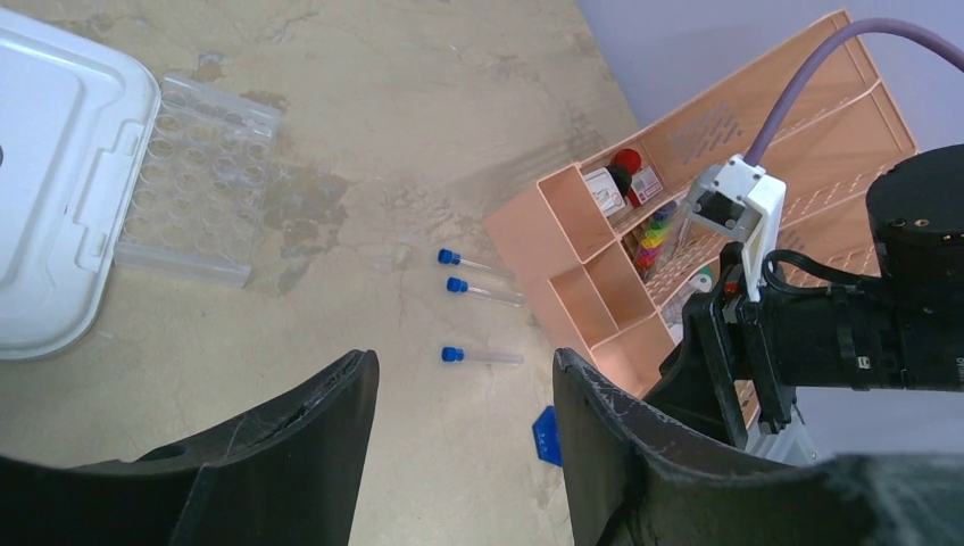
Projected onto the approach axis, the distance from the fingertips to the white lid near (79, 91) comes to 0.22 m.
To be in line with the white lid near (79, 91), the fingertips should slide 0.26 m left.
